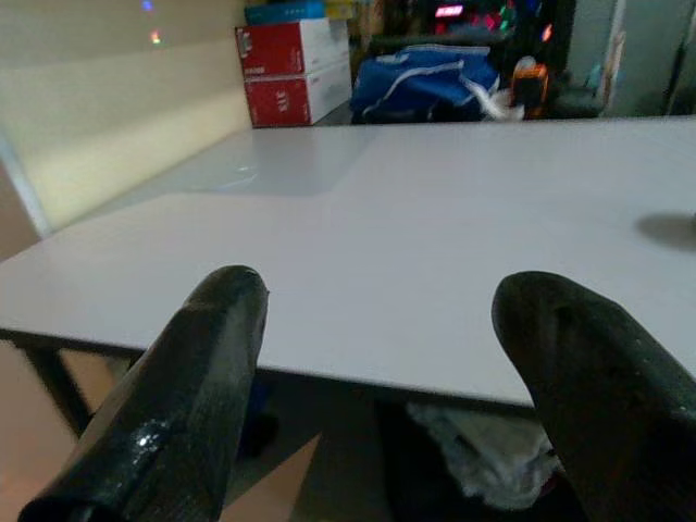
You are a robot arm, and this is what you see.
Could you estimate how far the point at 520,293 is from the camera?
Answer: 9.3 centimeters
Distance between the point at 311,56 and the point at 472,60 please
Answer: 32.1 centimeters
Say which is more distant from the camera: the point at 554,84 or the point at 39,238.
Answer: The point at 554,84
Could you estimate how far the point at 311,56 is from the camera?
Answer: 89.6 centimeters
